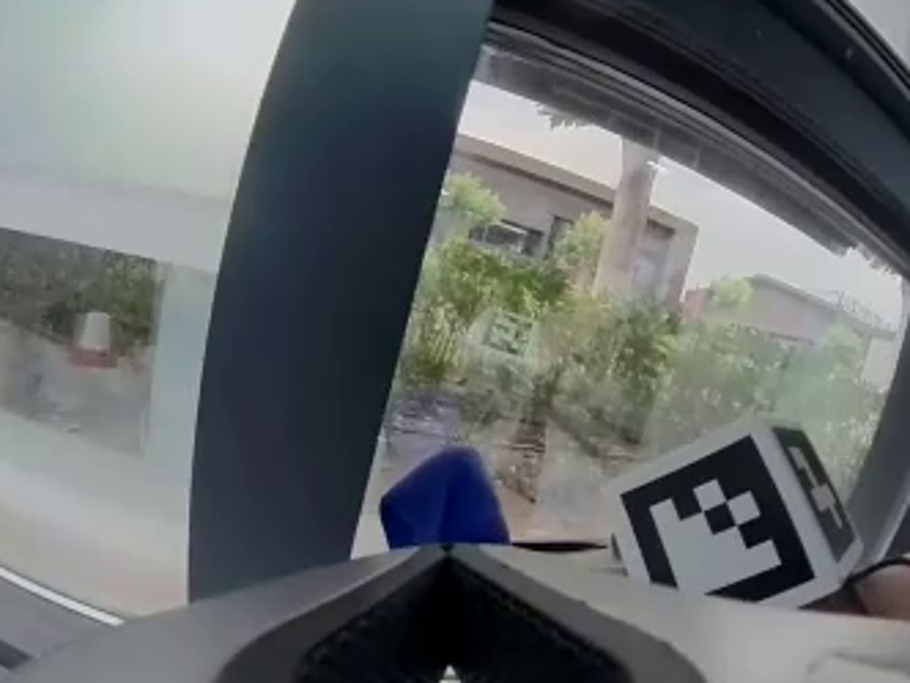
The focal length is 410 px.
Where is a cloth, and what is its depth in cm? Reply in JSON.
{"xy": [445, 500], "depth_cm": 21.8}
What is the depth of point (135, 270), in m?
0.253
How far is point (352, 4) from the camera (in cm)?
13.3
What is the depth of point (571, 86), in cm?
28.9
